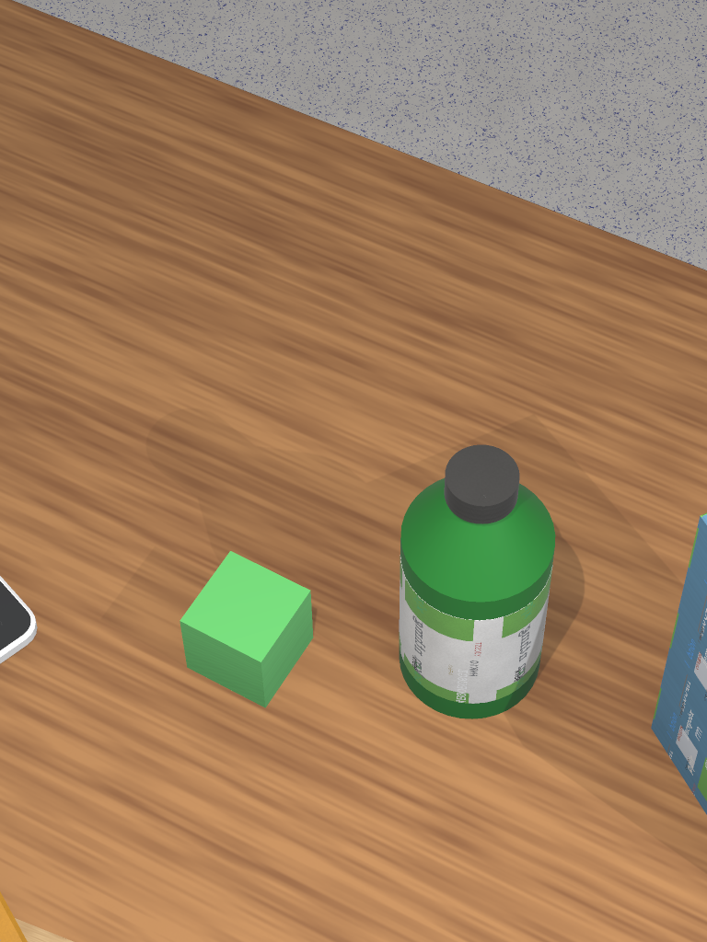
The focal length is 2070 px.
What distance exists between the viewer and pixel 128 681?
94.7 centimetres

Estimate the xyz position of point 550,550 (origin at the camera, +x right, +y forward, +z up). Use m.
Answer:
(0.082, 0.862, -0.033)

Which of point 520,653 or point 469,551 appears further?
point 520,653

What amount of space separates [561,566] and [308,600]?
5.11 inches

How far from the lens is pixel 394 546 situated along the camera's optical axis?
3.239ft

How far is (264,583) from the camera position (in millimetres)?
927

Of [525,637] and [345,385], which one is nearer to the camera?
[525,637]

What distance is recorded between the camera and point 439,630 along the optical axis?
0.877 m

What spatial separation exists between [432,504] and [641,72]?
1669mm

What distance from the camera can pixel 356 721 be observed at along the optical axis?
93.4 centimetres

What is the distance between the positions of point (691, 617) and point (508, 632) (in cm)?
8.3

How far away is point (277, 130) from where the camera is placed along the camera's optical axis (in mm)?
1142

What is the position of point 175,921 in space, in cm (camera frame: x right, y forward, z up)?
(-7.6, 88.1, -19.2)

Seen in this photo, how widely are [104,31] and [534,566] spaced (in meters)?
1.754

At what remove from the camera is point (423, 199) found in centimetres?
111.2

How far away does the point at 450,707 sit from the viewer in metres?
0.929

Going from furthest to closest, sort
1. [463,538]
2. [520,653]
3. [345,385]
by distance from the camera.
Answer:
[345,385]
[520,653]
[463,538]
